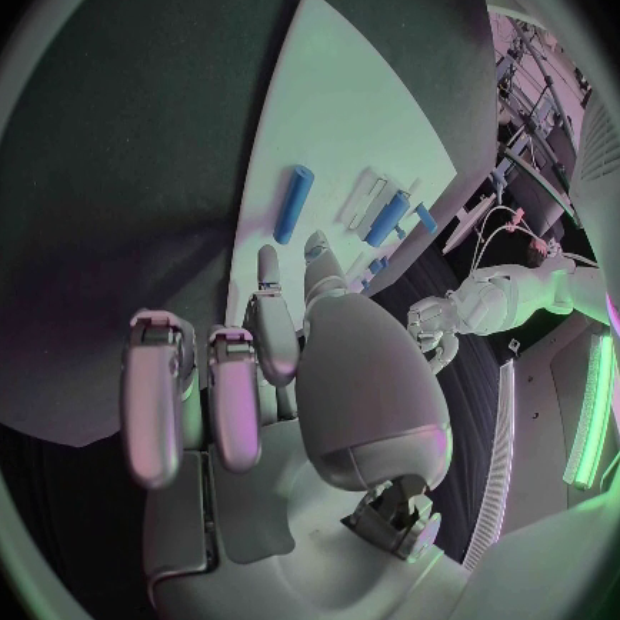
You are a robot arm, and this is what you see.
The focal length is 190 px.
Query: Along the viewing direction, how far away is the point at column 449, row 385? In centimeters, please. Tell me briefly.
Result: The estimated depth of the point at column 449, row 385 from the camera is 135.4 cm.
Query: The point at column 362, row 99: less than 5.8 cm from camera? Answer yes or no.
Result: no
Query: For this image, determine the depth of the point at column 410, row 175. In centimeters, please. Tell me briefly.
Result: The point at column 410, row 175 has a depth from the camera of 19.8 cm.
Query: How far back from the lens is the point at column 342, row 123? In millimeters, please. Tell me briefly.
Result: The point at column 342, row 123 lies at roughly 106 mm from the camera.
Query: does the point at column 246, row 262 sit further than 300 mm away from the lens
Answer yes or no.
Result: no
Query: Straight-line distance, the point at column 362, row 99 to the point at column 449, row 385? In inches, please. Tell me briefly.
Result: The point at column 362, row 99 and the point at column 449, row 385 are 71.8 in apart.
